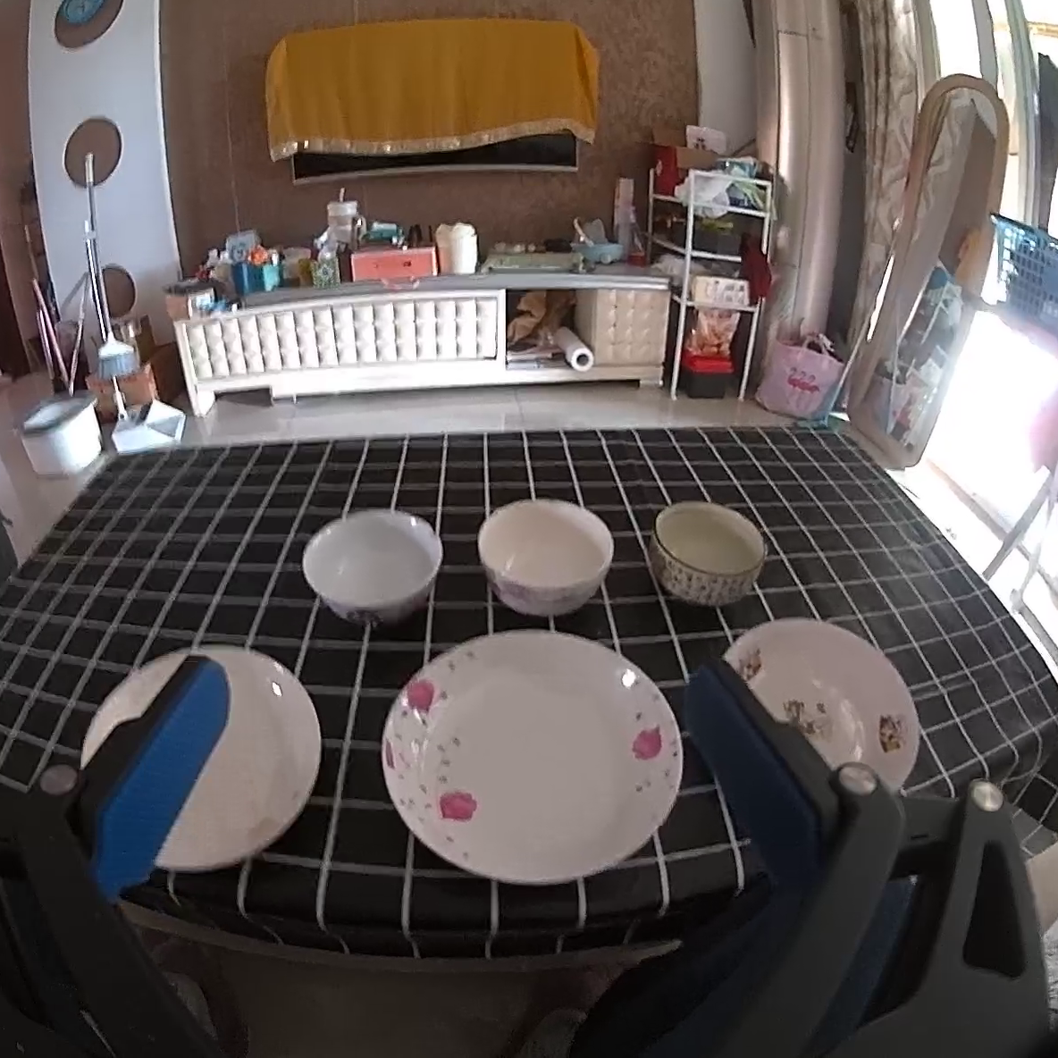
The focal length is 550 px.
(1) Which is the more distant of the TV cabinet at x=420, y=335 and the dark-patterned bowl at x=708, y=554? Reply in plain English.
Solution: The TV cabinet, by depth.
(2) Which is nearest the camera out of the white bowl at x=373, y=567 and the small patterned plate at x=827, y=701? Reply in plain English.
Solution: The small patterned plate is the nearer one.
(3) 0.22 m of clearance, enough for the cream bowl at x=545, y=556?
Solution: yes
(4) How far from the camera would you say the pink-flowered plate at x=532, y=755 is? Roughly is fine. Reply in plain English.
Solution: I'd say 0.32 m.
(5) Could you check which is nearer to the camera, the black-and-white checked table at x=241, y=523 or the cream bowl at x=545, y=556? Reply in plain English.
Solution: Pretty sure it's the cream bowl.
